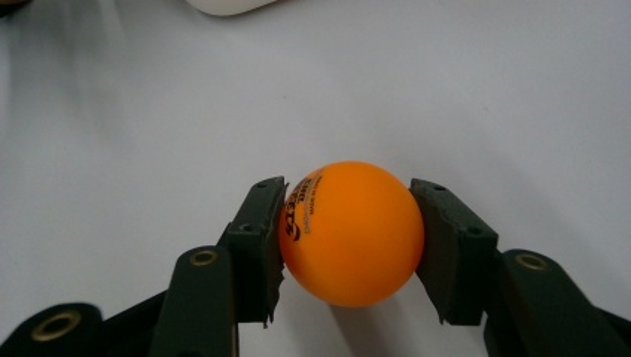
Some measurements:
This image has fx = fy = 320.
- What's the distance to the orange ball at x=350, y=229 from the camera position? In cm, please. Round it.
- approximately 6 centimeters
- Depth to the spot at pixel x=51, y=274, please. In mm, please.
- approximately 141 millimeters
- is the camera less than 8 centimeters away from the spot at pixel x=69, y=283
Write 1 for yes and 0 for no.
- 0
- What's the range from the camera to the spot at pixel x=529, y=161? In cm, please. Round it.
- approximately 15 centimeters
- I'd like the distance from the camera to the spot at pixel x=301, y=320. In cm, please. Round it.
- approximately 12 centimeters
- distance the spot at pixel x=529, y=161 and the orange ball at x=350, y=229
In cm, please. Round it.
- approximately 13 centimeters
